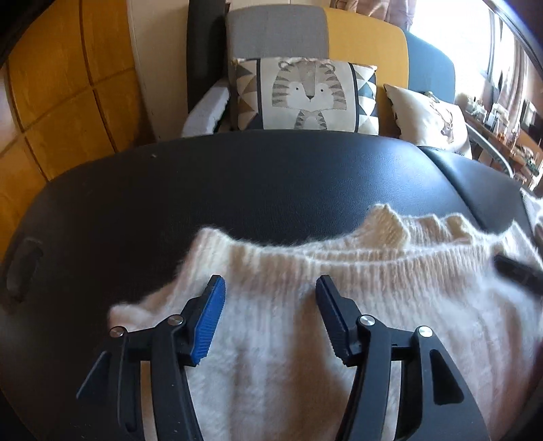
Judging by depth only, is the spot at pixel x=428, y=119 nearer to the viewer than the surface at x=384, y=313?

No.

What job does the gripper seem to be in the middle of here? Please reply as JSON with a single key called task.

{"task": "handling a pale, fuzzy piece of fabric on a dark surface"}

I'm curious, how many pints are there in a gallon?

There are 8 pints in a gallon.

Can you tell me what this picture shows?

Two dark gripper fingers reach toward a pale, fuzzy piece of fabric on a black surface, with patterned cushions and a grey, yellow and blue padded backrest behind it.

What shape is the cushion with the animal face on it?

Roughly rectangular

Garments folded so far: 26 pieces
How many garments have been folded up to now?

So far, 26 pieces have been folded.

